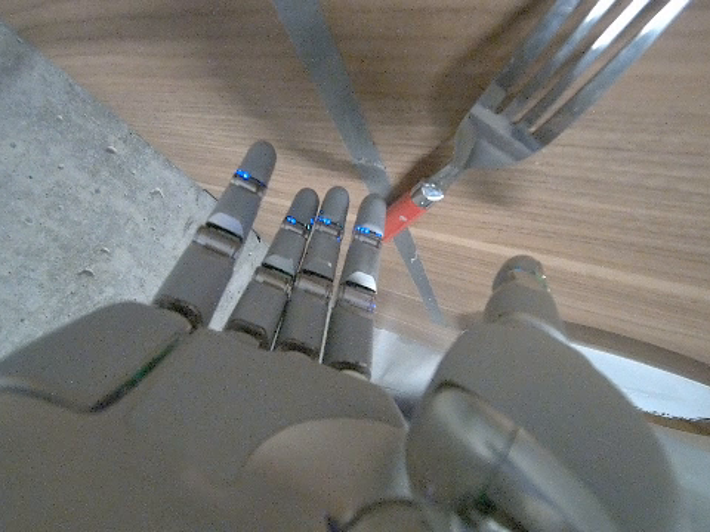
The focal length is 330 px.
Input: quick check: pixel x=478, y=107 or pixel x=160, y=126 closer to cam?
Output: Pixel x=478, y=107 is closer.
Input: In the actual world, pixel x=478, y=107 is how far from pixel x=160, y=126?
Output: Around 24.2 cm.
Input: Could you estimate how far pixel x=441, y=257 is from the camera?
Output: Around 25.8 cm.
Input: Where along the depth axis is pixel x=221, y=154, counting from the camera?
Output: 25.4 cm, roughly.
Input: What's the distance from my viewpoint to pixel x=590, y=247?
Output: I'd say 16.9 cm.
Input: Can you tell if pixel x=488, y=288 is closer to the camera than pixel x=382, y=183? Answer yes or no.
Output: no
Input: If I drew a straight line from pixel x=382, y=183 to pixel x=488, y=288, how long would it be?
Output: roughly 13.8 cm
